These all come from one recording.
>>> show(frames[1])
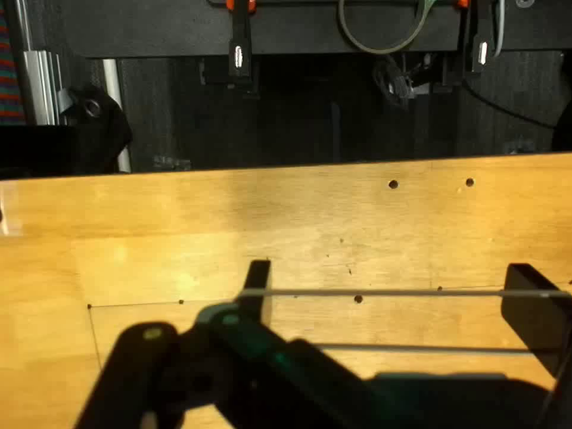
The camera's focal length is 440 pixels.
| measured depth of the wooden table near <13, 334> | 509 mm |
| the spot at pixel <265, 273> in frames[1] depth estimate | 144 mm |
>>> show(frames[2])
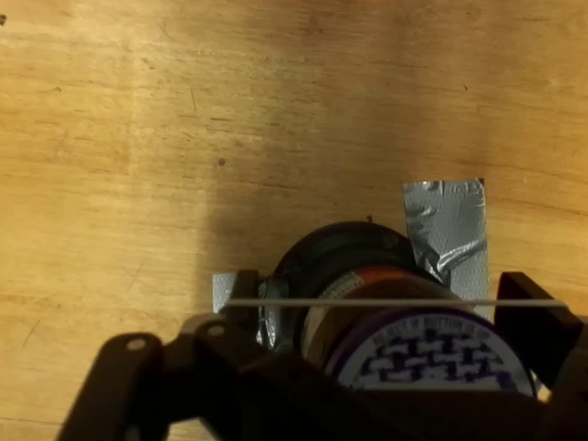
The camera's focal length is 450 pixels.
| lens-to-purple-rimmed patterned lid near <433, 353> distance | 137 mm |
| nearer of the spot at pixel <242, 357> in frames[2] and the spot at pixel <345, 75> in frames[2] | The spot at pixel <242, 357> in frames[2] |
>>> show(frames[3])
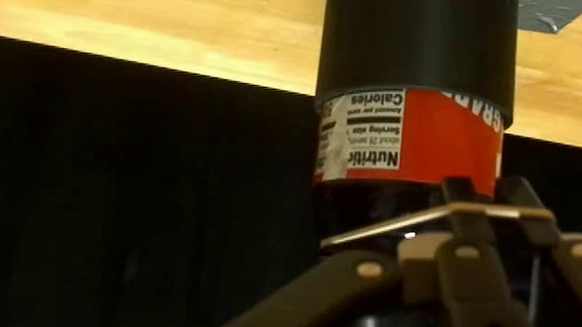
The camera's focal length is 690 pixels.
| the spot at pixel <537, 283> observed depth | 137 mm |
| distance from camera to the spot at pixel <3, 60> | 600 mm |
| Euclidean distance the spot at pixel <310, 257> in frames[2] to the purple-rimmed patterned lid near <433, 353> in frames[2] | 123 mm |
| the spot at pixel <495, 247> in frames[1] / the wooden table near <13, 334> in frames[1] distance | 545 mm |
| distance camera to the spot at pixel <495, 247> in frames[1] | 463 mm |
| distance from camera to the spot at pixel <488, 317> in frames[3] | 98 mm |
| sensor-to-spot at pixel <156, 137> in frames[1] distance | 1256 mm |
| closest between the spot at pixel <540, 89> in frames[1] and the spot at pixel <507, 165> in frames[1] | The spot at pixel <507, 165> in frames[1] |
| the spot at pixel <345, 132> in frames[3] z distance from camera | 246 mm |
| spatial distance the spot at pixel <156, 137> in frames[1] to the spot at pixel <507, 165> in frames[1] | 1020 mm |
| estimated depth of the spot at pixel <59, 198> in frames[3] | 611 mm |
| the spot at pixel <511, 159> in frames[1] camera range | 442 mm |
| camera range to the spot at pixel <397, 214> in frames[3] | 243 mm |
